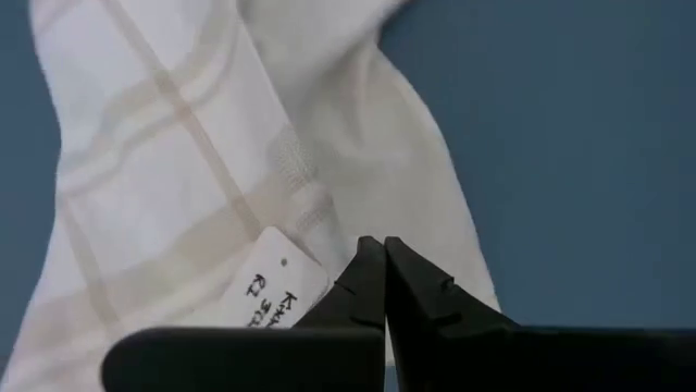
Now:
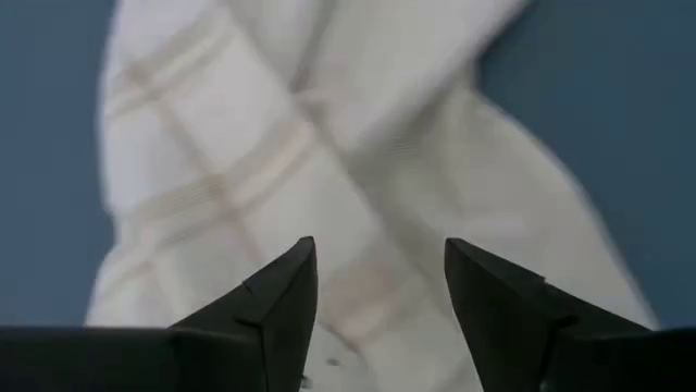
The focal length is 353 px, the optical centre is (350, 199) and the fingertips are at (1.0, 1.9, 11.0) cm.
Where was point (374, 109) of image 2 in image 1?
[311, 59]
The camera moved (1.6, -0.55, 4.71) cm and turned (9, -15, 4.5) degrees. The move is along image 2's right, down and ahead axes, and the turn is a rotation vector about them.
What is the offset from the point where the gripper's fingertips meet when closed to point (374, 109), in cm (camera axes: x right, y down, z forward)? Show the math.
Match in image 1: (311, 59)
Lens distortion: small
Without the rotation = (311, 59) rotated by (-9, 15, -4.5) degrees = (395, 120)
Disparity in x = 395 − 374 = 21 px
Pixels from centre = 395 − 350 = 45 px
Depth = (focal length × move right − pixels from centre × move ahead) ÷ disparity = (353 × 1.6 − 45 × 4.71) ÷ 21 = (564.8 − 211.95) ÷ 21 = 352.85 ÷ 21 = 16.8 cm
Right of the camera = (x − centre x) × depth ÷ focal length = (374 − 350) × 16.8 ÷ 353 = 1.1 cm
Down from the camera = (y − centre y) × depth ÷ focal length = (109 − 199) × 16.8 ÷ 353 = -4.3 cm
From the fingertips = (right, down, depth) − fingertips = (1.1, -4.3, 16.8) − (1.0, 1.9, 11.0) = (0.1, -6.2, 5.8) cm
Between the fingers? no
